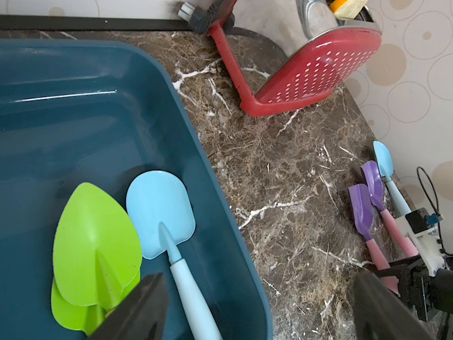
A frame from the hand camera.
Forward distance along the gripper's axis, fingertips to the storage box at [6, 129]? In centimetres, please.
17
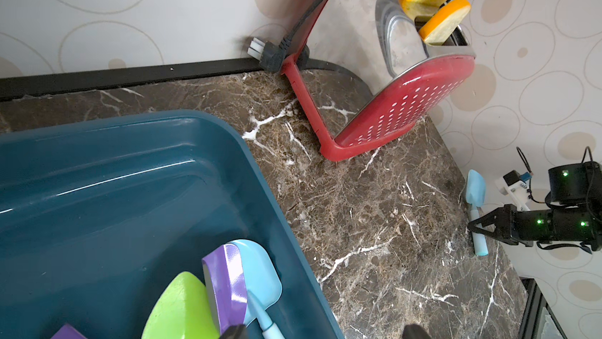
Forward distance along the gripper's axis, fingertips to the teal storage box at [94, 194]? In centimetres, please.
15
